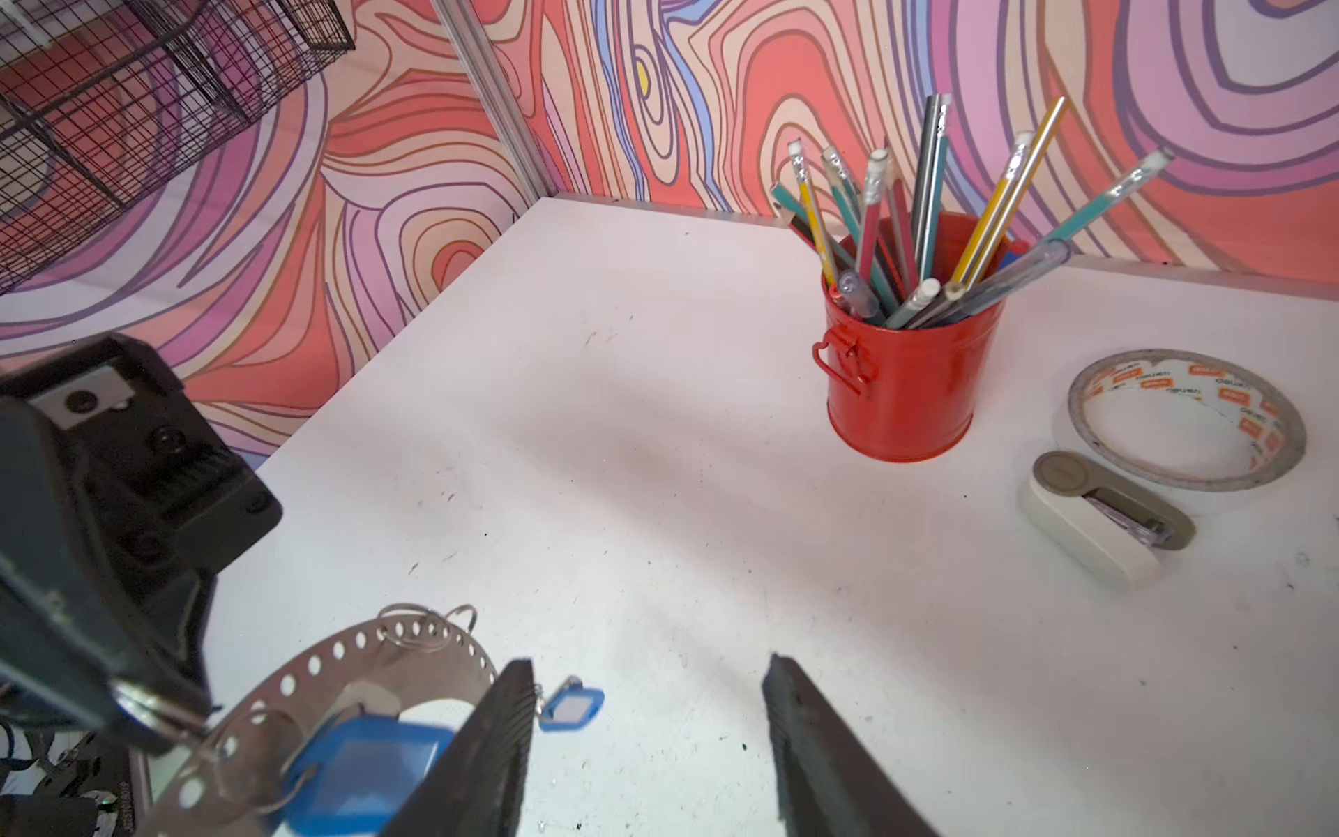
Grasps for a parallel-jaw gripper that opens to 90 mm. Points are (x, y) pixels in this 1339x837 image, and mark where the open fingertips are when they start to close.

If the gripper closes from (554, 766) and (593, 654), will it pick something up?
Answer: Yes

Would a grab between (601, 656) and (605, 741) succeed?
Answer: No

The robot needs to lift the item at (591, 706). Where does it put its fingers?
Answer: [[572, 665], [577, 749]]

